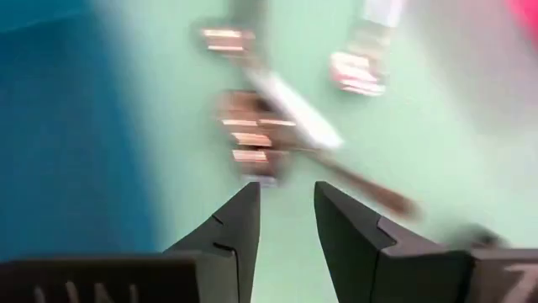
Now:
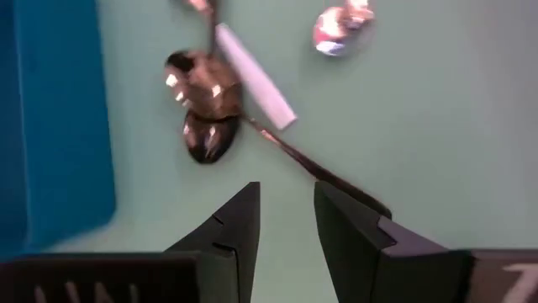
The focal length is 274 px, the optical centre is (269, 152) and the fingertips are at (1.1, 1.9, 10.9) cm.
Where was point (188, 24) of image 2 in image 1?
[219, 68]
